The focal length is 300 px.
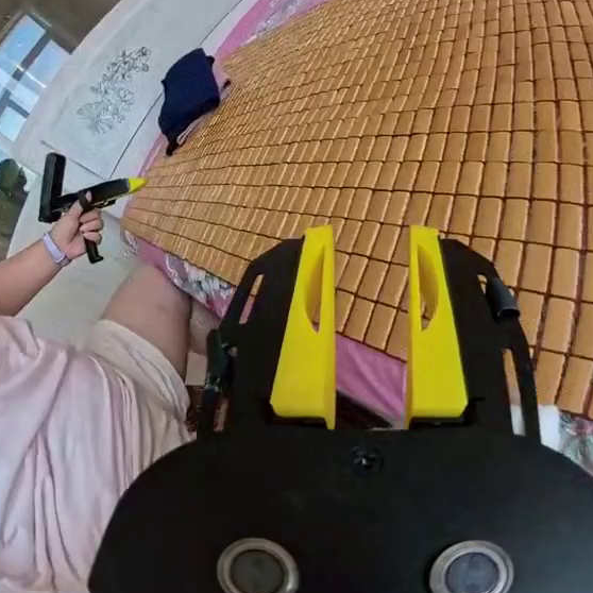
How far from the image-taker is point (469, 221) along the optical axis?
8.00 inches

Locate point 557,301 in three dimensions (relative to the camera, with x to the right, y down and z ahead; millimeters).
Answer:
(168, 13, 148)

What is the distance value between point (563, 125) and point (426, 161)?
0.436 ft

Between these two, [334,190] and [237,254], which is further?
[237,254]

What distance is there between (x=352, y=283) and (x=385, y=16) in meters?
0.493

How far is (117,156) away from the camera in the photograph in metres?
0.920

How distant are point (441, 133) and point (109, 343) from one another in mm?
525

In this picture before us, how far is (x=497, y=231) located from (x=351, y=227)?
138mm

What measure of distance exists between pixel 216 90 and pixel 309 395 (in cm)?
83.6

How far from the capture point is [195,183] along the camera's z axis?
0.577m

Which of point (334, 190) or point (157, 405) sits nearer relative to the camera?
point (334, 190)

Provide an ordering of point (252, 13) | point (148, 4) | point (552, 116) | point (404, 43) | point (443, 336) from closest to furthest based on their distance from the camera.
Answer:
point (443, 336), point (552, 116), point (404, 43), point (148, 4), point (252, 13)

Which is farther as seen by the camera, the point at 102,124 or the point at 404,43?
the point at 102,124

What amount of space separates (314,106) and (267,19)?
826 millimetres

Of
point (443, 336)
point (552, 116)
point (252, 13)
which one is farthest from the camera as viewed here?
point (252, 13)

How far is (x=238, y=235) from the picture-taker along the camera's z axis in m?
0.408

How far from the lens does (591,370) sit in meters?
0.126

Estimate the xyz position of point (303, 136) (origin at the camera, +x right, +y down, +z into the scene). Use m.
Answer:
(0.003, -0.221, 0.380)

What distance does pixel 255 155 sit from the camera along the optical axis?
1.466ft

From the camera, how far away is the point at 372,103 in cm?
31.0

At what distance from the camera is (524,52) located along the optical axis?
0.590ft

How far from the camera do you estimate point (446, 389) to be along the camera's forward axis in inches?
2.43

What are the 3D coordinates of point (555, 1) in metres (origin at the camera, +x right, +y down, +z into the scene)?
(0.311, -0.358, 0.147)
